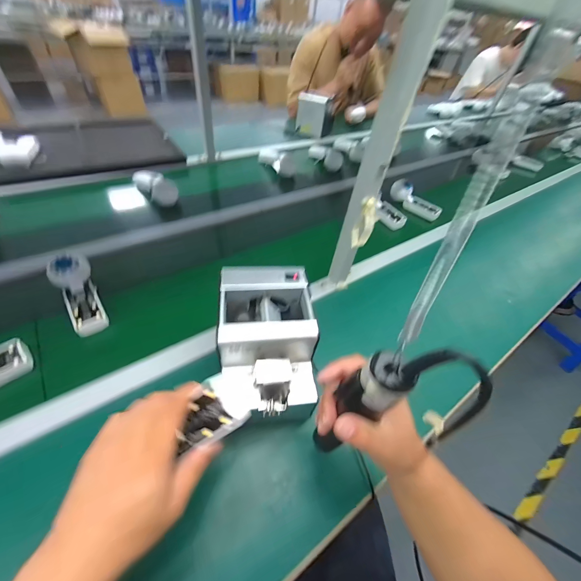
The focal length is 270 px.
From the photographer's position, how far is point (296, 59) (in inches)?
51.26

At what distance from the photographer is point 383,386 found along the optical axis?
0.670 ft

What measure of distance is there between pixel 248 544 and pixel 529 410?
1.620m

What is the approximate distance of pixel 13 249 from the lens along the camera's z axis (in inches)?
26.10

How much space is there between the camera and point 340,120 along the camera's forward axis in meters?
1.405

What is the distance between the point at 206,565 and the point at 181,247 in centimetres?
95.8

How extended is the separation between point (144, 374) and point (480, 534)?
23.69 inches

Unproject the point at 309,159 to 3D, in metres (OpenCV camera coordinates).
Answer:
(0.072, -0.500, 1.040)

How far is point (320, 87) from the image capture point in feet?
4.321

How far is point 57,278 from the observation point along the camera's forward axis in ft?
1.591

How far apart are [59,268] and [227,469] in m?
0.447

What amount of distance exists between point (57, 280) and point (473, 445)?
1725 mm

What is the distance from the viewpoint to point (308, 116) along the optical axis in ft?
3.752

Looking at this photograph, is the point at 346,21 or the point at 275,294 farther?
the point at 346,21

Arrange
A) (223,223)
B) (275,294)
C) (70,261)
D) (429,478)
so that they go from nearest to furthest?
(429,478) < (275,294) < (70,261) < (223,223)

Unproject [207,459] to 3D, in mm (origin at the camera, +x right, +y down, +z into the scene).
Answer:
(-77, 156, 252)

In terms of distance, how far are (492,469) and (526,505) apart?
1.106ft

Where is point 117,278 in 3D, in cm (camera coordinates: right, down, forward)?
(-59.0, -4.2, 92.8)

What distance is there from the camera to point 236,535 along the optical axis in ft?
1.109

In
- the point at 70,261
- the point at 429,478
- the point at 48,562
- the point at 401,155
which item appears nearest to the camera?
the point at 48,562

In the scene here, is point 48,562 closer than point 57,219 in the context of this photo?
Yes

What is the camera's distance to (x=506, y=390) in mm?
1364

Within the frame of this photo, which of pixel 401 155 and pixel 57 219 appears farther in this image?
pixel 401 155
